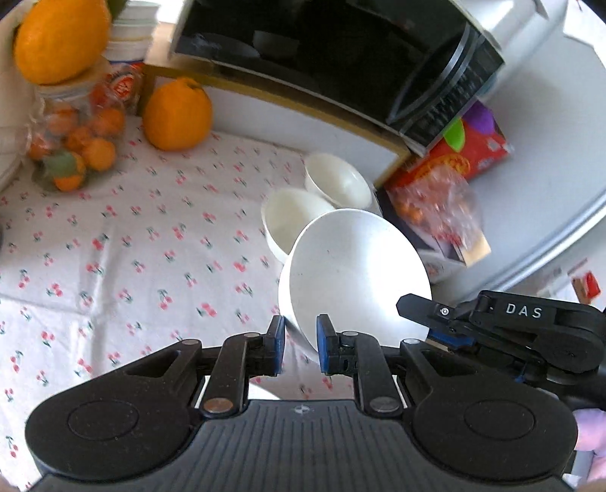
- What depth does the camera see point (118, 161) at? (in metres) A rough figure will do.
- ~0.27 m
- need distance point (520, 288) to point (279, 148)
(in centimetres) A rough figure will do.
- ~74 cm
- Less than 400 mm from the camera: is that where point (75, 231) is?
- yes
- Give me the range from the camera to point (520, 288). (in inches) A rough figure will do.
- ~25 in
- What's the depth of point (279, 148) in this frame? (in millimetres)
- ~439 mm
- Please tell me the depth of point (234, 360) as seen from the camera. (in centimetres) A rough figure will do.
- ~8 cm
